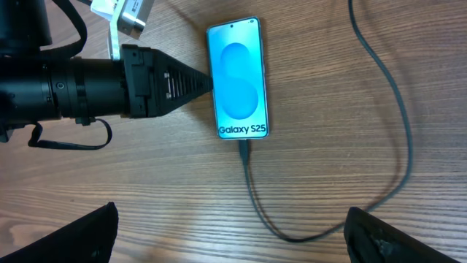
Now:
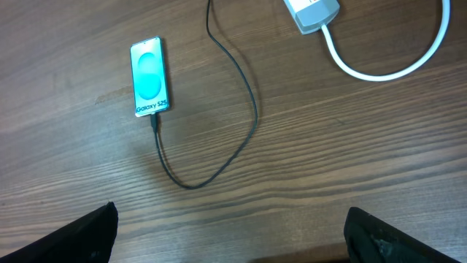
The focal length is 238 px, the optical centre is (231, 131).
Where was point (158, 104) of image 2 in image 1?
[252, 128]
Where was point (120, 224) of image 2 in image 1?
[201, 253]
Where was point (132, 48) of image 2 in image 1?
[211, 32]
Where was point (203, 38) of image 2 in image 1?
[333, 25]
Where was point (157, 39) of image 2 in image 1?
[253, 21]
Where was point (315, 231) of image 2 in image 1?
out of view
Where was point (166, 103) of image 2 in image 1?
[265, 129]
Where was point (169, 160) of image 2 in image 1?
[263, 200]
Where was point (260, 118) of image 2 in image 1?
[413, 174]
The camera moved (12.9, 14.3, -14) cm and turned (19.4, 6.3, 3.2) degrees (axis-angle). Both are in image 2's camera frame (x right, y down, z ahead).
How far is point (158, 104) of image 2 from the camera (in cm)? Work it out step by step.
In image 1: (252, 128)
Lens distortion: small
Corrected for the turn = (252, 128) rotated by (-19.4, -6.3, -3.2) degrees = (228, 211)
Shift in y = 211 - 104 = 107 px
Pixels from centre = 211 - 131 = 80 px
Depth = (focal length * move down - pixels from centre * move ahead) / shift = (238 * 14.3 - 80 * (-14)) / 107 = (3403.4 - (-1120)) / 107 = 4523.4 / 107 = 42.3 cm
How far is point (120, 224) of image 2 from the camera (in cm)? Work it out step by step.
In image 1: (201, 253)
Lens distortion: small
Corrected for the turn = (201, 253) rotated by (-19.4, -6.3, -3.2) degrees = (172, 390)
Shift in y = 390 - 224 = 166 px
Pixels from centre = 390 - 131 = 259 px
Depth = (focal length * move down - pixels from centre * move ahead) / shift = (238 * 14.3 - 259 * (-14)) / 166 = (3403.4 - (-3626)) / 166 = 7029.4 / 166 = 42.3 cm
